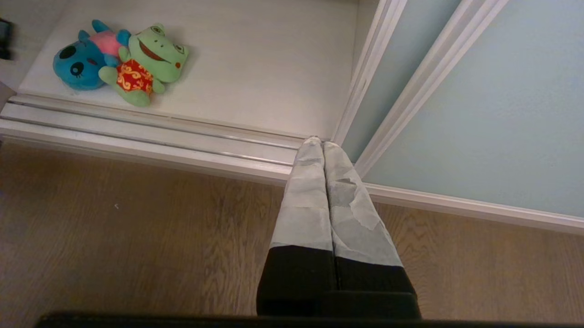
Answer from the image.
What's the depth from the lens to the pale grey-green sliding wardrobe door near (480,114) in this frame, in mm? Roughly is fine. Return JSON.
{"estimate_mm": 364}
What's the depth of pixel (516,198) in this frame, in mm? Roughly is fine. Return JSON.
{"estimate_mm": 621}
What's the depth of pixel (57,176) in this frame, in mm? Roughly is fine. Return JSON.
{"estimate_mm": 734}
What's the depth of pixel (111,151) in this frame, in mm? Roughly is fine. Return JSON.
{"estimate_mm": 722}
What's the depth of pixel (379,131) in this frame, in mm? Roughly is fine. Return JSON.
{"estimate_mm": 469}
